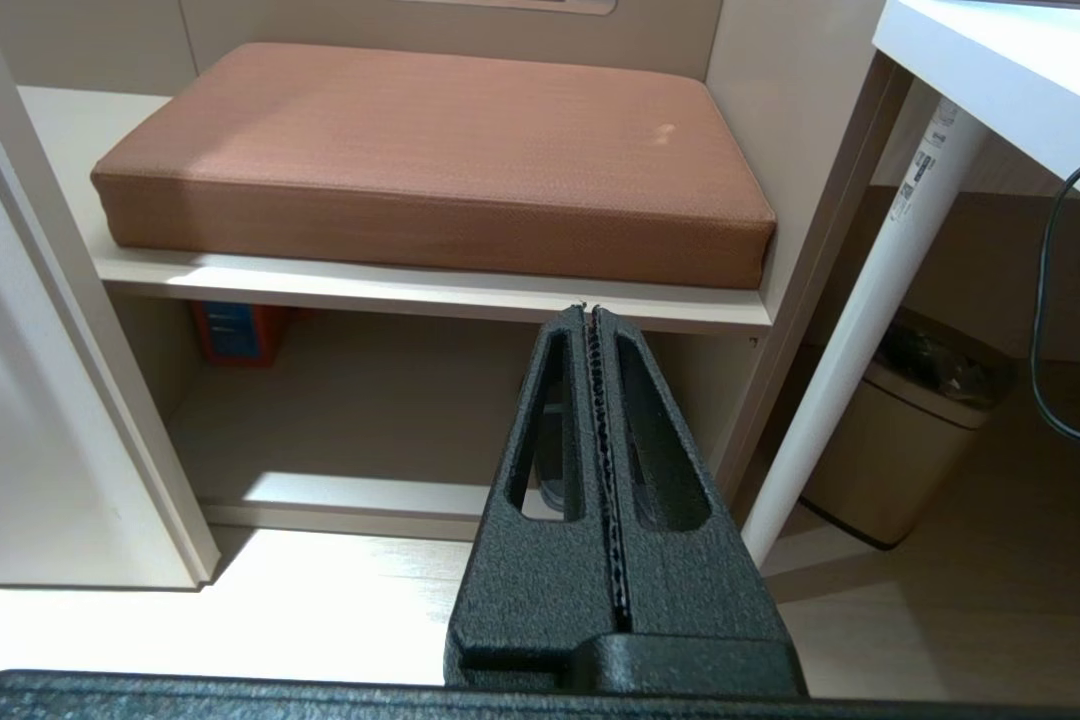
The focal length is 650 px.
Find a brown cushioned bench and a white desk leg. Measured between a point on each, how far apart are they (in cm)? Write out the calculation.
Brown cushioned bench: at (442, 150), depth ≈ 69.1 cm
White desk leg: at (867, 321), depth ≈ 54.4 cm
Gap in the image plane ≈ 42.3 cm
Depth gap = 69.1 - 54.4 = 14.7 cm
Total distance = sqrt(gap in the image plane^2 + depth gap^2) = sqrt(42.3^2 + 14.7^2) = 44.8 cm
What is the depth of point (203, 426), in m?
0.960
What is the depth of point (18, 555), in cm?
77.4
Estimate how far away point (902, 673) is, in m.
0.813
